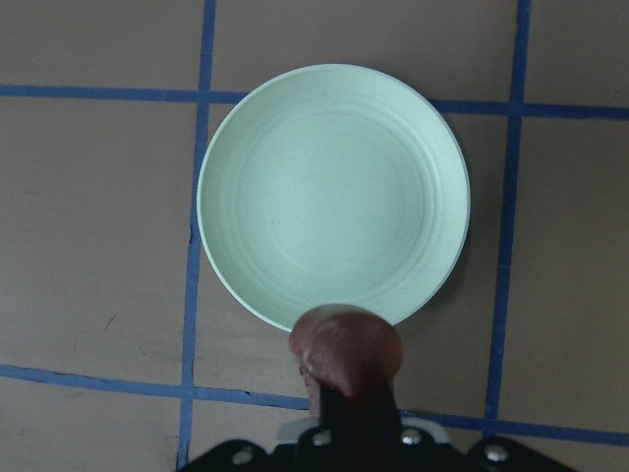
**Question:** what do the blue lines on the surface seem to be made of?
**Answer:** probably strips of tape

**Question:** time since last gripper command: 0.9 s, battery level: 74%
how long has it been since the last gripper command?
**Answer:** 0.9 s

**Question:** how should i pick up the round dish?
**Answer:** grip it gently by the rim and keep it level as you lift.

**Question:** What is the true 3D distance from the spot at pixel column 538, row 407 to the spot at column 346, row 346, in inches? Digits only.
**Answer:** 10.9

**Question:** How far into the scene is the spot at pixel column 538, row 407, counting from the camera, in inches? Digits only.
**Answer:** 13.6

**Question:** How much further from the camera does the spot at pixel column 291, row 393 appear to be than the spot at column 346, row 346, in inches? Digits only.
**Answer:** 8.9

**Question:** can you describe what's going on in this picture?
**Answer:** a pale round dish sits on a brownish surface marked with a grid of blue lines. at the bottom edge there's dark gripper hardware with a blurry reddish-brown rounded shape in front of it, slightly overlapping the dish's edge. the dish looks empty.

